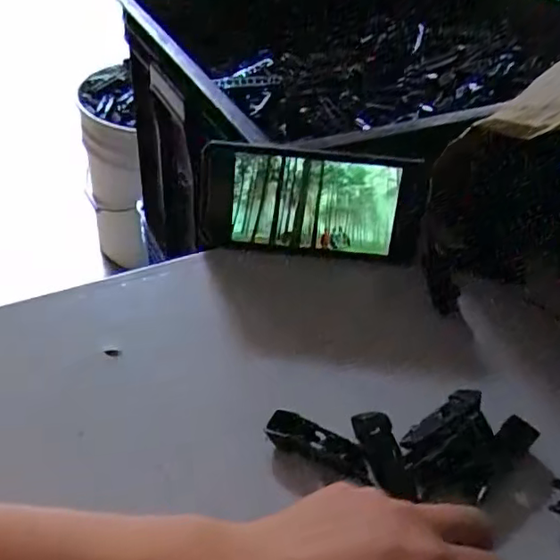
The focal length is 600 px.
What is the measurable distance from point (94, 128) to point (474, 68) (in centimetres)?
67.5

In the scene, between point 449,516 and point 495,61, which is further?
point 495,61

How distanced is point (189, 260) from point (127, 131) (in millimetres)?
685

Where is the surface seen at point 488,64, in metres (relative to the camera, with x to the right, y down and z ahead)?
(0.241, -0.249, 0.692)

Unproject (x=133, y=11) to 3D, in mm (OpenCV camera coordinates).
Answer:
(-165, -303, 673)

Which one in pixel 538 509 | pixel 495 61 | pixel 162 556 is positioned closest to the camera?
pixel 162 556

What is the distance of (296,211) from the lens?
1.502 ft

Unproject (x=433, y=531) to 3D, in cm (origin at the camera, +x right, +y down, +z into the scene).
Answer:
(6.3, 10.2, 24.4)

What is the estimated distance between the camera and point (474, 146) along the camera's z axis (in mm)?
436

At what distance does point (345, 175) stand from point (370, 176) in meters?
0.02

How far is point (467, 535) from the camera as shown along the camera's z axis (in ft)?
0.81

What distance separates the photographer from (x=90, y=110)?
1078 mm

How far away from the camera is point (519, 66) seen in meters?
0.69

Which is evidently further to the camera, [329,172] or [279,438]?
[329,172]

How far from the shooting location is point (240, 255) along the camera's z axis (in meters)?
0.46

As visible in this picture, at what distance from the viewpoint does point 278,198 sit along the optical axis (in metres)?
0.45

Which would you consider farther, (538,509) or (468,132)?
(468,132)

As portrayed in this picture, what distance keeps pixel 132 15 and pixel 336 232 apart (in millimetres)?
406

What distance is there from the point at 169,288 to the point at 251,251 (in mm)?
75

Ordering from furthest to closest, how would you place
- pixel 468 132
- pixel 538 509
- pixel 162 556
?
pixel 468 132 → pixel 538 509 → pixel 162 556

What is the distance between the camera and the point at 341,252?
47.1 centimetres

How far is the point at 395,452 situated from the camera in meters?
0.34

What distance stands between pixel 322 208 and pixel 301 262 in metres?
0.04
